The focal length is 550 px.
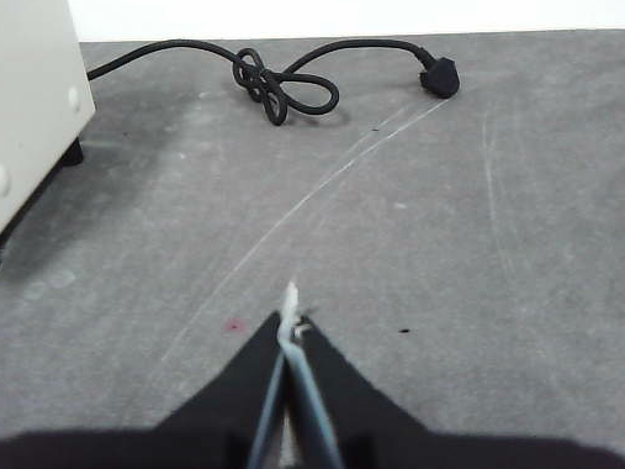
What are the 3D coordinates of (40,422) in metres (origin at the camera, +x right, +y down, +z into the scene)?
(-0.121, 0.084, 0.246)

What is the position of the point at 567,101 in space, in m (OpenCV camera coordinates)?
(0.237, -0.124, 0.526)

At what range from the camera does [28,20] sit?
33.8 cm

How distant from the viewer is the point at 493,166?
16.94 inches

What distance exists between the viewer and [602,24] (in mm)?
708

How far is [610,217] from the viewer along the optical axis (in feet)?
1.213

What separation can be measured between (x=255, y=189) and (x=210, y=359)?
16.3 centimetres

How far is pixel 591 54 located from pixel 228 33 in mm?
435

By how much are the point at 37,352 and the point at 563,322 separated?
26.9cm

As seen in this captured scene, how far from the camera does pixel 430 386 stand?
261 millimetres

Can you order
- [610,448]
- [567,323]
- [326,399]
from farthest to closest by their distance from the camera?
[567,323] → [610,448] → [326,399]

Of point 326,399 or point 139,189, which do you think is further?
point 139,189

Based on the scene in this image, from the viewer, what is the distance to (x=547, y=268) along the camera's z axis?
32.9 centimetres

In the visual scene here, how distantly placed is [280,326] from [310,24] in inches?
26.23

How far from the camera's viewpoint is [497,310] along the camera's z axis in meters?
0.301

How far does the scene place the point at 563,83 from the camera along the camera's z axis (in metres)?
0.564

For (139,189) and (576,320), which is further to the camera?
(139,189)

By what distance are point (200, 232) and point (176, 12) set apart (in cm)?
45.8

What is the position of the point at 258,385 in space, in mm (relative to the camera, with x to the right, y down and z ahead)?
(-9, 25, 92)

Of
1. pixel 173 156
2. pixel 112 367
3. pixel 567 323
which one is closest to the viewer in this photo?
pixel 112 367

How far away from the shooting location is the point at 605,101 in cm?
52.4

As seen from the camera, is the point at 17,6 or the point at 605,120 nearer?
the point at 17,6

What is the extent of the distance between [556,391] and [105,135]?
1.330ft
